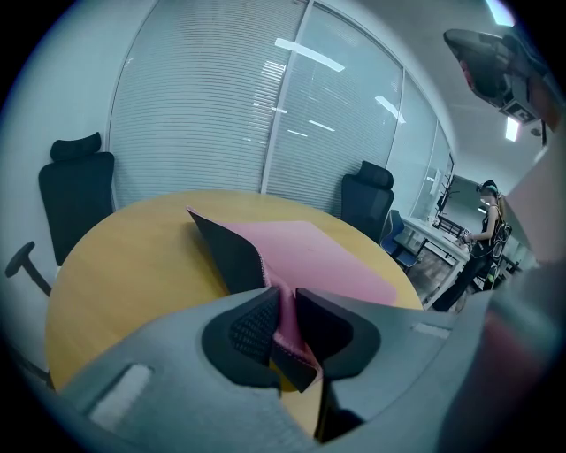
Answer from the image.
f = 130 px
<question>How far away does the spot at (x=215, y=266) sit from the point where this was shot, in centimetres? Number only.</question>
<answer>23.5</answer>
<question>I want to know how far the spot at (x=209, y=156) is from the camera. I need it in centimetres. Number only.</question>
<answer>66.3</answer>
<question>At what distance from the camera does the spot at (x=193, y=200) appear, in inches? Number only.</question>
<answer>19.8</answer>
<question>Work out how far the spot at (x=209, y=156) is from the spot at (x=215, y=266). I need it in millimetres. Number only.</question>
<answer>710</answer>
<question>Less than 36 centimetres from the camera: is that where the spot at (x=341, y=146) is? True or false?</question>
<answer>false</answer>
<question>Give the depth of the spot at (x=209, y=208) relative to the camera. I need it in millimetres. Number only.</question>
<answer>469</answer>
